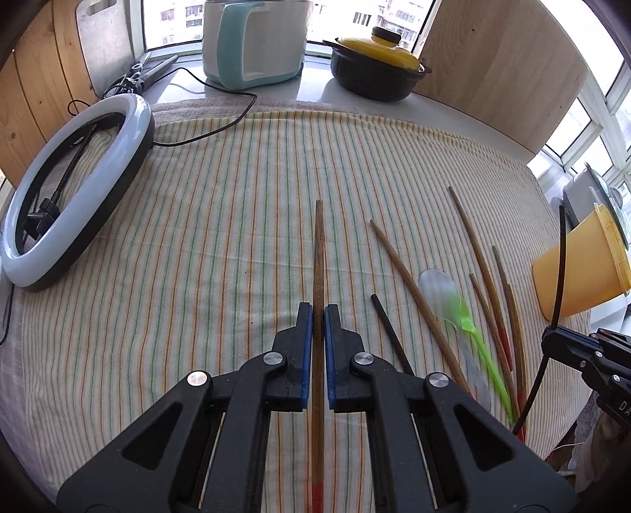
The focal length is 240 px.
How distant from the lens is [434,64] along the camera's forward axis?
34.2 cm

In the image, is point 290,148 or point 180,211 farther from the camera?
point 290,148

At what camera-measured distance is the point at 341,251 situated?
189 millimetres

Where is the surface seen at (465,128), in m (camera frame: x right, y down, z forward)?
(0.304, -0.247, 0.384)

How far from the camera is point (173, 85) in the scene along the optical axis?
27.5cm

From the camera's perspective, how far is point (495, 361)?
0.17m

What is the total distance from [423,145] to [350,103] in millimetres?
123

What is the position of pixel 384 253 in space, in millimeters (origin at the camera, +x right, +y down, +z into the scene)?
(56, 3, 196)

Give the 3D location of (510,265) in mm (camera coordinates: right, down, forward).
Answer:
(237, 20, 226)

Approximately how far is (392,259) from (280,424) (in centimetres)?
15.0

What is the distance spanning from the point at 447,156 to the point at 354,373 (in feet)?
1.09

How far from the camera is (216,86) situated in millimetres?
279

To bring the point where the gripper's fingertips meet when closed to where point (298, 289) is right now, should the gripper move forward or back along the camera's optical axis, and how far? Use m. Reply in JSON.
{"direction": "forward", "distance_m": 0.038}

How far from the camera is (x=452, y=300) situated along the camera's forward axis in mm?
187

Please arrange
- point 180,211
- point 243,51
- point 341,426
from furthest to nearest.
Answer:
point 243,51
point 180,211
point 341,426

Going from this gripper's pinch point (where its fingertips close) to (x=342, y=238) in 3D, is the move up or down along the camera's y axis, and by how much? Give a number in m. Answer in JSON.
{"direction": "up", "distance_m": 0.043}

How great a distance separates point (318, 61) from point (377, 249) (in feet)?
1.40

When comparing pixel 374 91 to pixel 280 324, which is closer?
pixel 280 324

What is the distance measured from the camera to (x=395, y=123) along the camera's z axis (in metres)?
0.30

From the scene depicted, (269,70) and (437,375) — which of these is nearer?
(437,375)

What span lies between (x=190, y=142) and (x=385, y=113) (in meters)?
0.28

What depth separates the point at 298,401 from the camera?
6.6cm

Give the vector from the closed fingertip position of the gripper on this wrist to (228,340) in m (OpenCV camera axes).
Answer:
(-0.057, 0.024, 0.012)

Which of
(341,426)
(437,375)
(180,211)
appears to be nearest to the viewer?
(437,375)

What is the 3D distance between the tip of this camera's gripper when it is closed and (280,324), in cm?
3.7

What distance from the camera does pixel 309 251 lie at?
18.3 cm

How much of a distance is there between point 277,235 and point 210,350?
97 mm
